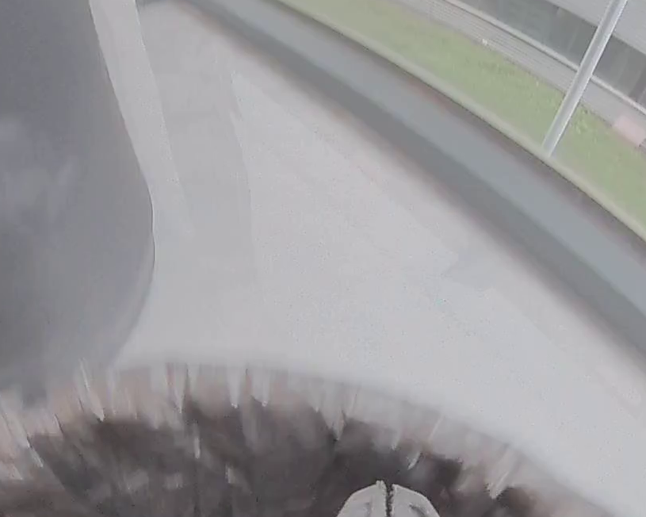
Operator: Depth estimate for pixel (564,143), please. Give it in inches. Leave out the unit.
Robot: 15.8
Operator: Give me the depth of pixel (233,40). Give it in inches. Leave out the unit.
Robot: 26.1
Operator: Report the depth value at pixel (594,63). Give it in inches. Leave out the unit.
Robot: 13.1
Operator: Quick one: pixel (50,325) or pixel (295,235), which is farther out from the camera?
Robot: pixel (295,235)
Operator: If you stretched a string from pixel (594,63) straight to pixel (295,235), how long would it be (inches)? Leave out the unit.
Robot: 13.7
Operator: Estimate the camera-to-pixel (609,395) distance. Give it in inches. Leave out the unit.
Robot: 12.3
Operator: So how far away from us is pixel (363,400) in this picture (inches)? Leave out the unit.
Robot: 12.5
